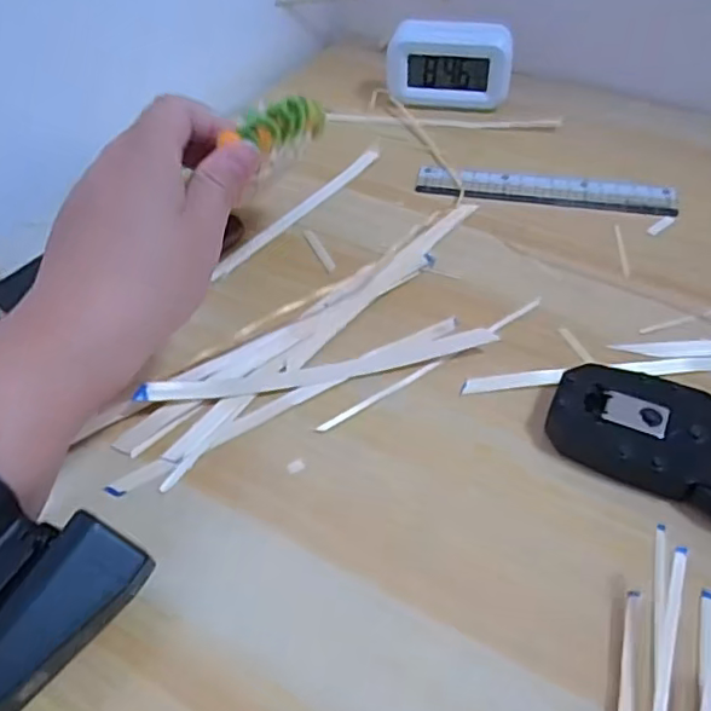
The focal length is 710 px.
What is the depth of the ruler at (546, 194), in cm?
44.1
